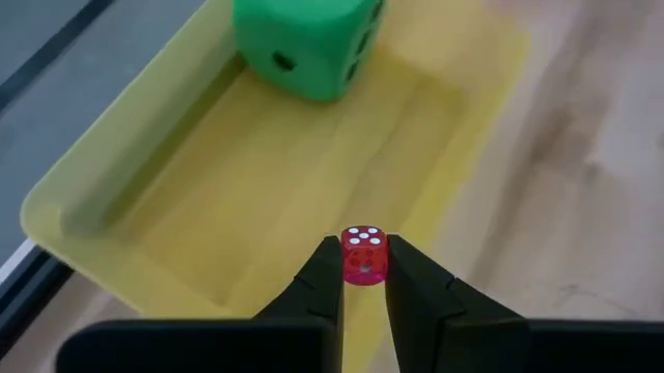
estimated 3D distance, the tiny red die seen at (363, 255) to the spot at (226, 76) = 211 mm
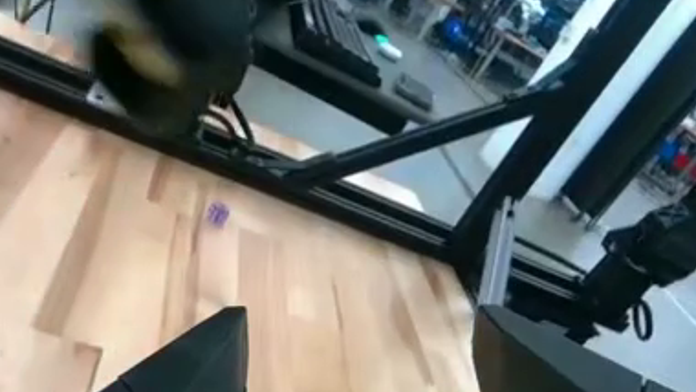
estimated 3D distance, the spot at (50, 290) to the spot at (114, 288) = 43 mm
